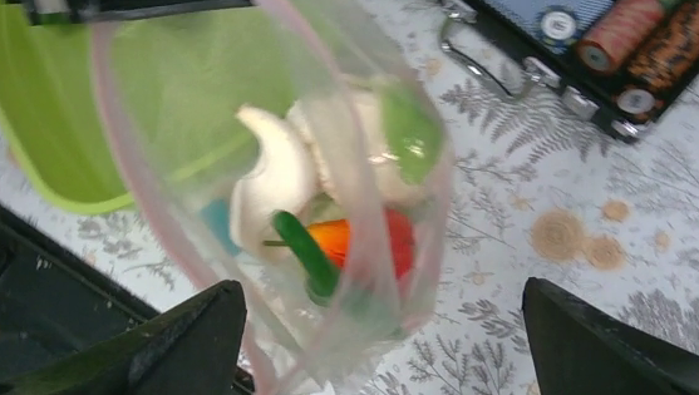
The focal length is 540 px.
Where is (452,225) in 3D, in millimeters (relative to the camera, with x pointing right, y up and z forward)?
(90, -24, 468)

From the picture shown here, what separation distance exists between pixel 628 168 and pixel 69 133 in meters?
0.51

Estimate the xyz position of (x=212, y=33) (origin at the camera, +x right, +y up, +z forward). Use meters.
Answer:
(-0.065, 0.078, 0.269)

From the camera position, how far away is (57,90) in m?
0.55

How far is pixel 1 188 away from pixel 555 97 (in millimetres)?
527

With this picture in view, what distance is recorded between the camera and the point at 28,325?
491 millimetres

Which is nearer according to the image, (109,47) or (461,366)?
(109,47)

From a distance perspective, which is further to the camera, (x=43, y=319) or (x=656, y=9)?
(x=43, y=319)

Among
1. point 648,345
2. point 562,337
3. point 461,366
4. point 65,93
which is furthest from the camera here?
point 65,93

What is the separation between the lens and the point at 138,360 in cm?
9.2

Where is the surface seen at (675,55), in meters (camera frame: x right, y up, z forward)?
(0.273, 0.119, 0.440)

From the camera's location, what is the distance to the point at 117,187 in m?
0.49

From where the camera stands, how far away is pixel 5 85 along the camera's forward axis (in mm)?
496

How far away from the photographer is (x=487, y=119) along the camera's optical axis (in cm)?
49.1

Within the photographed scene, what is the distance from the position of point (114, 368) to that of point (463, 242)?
0.40 m

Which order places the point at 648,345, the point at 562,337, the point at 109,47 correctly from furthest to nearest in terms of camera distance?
the point at 109,47
the point at 562,337
the point at 648,345

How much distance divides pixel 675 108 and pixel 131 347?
51.1 cm

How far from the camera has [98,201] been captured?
1.476ft

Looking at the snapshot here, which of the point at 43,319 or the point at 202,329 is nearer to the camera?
the point at 202,329

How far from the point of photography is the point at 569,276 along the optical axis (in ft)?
1.45

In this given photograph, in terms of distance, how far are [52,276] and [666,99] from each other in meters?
0.56

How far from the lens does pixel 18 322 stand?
1.618 feet

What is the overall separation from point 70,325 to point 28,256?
8.0 cm
